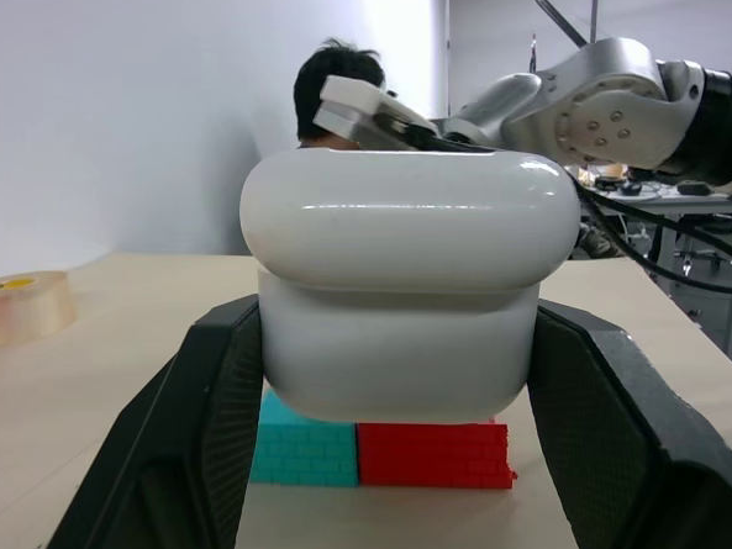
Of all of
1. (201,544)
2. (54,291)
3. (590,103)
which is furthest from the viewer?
(54,291)

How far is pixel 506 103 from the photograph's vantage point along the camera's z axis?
0.274 metres

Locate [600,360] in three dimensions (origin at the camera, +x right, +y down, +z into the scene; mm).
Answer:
(33, 12, 69)

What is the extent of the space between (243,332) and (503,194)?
1.86 inches

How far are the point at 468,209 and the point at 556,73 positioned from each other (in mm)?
233

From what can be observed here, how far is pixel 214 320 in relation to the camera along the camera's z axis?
82mm

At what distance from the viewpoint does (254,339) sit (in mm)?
86

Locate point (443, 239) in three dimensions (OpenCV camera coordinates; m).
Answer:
(0.012, -0.005, 0.074)

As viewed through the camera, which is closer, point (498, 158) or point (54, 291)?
point (498, 158)

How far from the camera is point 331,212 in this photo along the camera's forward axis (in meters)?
0.075

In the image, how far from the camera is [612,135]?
259 mm

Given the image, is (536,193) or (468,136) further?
(468,136)

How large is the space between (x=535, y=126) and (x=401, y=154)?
210 mm

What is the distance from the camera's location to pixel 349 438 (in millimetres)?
255

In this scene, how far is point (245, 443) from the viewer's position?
0.256ft

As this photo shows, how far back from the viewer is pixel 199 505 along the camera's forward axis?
2.42 inches

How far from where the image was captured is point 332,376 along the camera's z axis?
0.085 meters

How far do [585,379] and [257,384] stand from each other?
0.054 meters

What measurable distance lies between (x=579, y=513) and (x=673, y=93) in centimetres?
25.4

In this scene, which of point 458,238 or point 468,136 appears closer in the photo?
point 458,238

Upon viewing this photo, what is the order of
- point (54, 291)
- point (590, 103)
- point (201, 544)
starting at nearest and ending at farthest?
point (201, 544)
point (590, 103)
point (54, 291)

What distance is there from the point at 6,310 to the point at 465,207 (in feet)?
2.034

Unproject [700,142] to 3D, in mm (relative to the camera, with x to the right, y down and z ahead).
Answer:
(174, -69, 255)
